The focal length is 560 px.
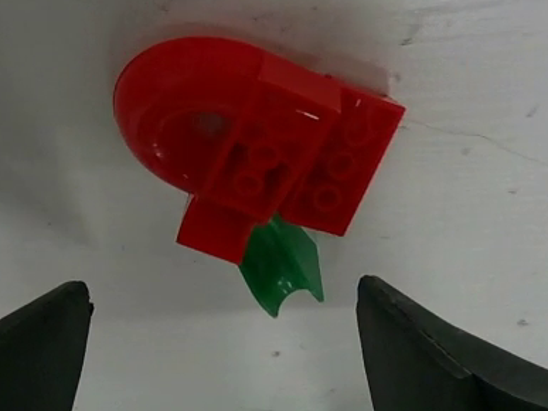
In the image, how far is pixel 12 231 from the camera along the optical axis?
150 mm

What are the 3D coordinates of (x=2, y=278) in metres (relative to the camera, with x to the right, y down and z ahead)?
(-0.083, 0.022, 0.165)

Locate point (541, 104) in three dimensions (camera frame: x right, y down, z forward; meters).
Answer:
(0.060, -0.023, 0.129)

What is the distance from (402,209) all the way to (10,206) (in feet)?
0.341

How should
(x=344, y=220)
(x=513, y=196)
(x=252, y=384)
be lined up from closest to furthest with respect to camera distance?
(x=344, y=220), (x=513, y=196), (x=252, y=384)

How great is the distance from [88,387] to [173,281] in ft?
0.283

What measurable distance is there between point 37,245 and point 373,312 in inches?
3.71

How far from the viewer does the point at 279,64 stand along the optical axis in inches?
4.08

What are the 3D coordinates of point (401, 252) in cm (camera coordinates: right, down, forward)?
(3.8, 1.4, 16.8)

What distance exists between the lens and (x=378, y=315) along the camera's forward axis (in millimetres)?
124

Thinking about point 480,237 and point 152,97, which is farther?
point 480,237

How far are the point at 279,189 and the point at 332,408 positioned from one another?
17.3 centimetres

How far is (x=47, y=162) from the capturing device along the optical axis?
0.435 feet

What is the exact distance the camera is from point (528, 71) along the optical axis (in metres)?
0.122

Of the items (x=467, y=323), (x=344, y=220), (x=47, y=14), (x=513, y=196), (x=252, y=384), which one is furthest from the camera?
(x=252, y=384)

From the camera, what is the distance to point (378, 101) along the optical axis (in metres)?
0.115

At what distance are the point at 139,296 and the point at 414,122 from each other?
10.1cm

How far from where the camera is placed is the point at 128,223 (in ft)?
0.496

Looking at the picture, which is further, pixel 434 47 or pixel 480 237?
pixel 480 237

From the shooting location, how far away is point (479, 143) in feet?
0.449

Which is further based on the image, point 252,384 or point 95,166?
point 252,384

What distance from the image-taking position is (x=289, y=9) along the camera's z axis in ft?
0.354
